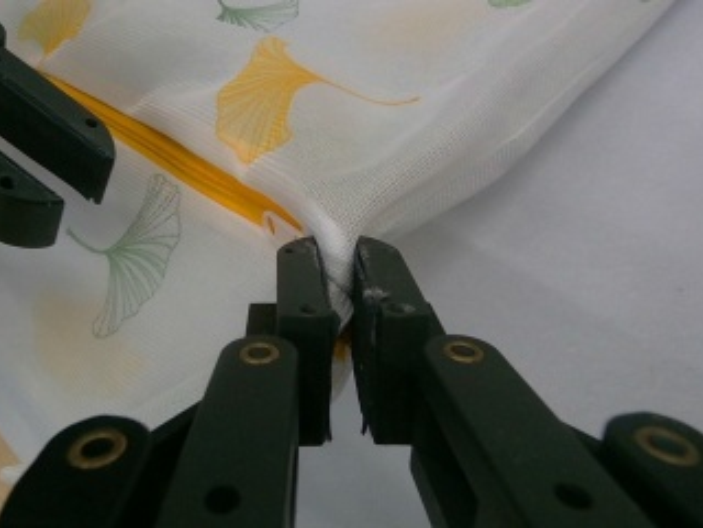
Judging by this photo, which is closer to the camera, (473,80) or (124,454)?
(124,454)

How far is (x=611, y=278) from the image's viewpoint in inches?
5.65

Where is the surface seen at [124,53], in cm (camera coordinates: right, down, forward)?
(-8.9, -8.2, 17.9)

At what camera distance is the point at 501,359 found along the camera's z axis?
71 millimetres

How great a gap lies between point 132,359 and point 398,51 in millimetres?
150

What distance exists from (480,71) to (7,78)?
0.442 ft

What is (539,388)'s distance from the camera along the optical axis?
135mm

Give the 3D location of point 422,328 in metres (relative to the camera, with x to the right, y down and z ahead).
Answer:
(0.011, 0.010, 0.077)

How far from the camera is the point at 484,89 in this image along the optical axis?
0.134m

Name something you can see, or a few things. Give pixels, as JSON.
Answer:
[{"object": "zipper", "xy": [205, 170]}]

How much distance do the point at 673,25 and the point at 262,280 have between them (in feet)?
0.546

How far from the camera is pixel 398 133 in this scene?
0.131 m

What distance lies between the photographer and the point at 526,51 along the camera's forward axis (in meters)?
0.142

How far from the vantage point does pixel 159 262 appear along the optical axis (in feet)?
0.549

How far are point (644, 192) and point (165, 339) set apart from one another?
0.158 m

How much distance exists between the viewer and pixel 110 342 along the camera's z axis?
0.520 feet

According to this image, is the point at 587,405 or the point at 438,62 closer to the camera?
the point at 587,405

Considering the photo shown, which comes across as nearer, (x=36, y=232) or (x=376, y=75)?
(x=36, y=232)
